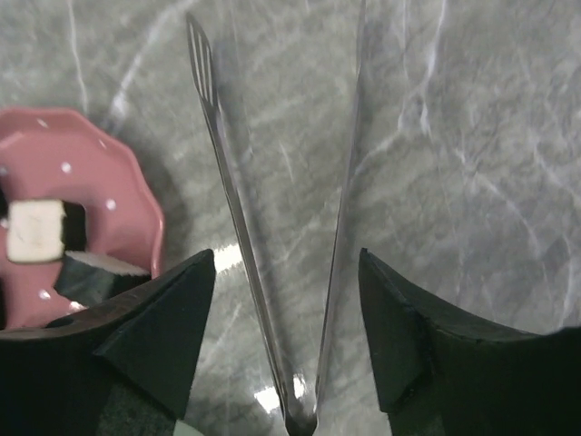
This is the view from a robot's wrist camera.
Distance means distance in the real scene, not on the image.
<question>How much distance lies between the spot at pixel <465, 348> and the spot at pixel <381, 232>, point to point?</question>
<answer>7.1 inches.</answer>
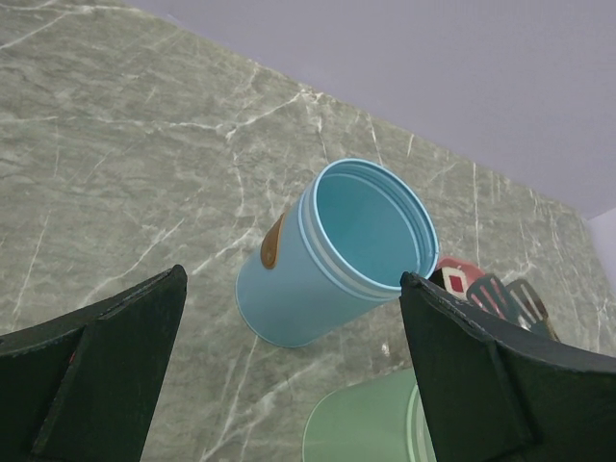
<question>How much distance lies between the spot at pixel <469, 196> and the spot at pixel <561, 236>, point to point?</question>
<answer>10.0 inches.</answer>
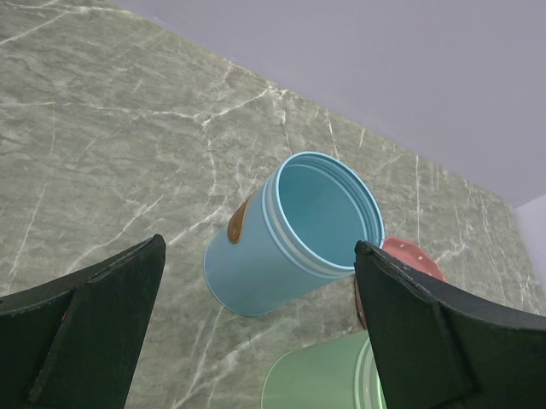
<question>How much distance lies between the spot at pixel <32, 155> and the spot at pixel <365, 146>, point to point?</question>
<answer>20.1 inches.</answer>
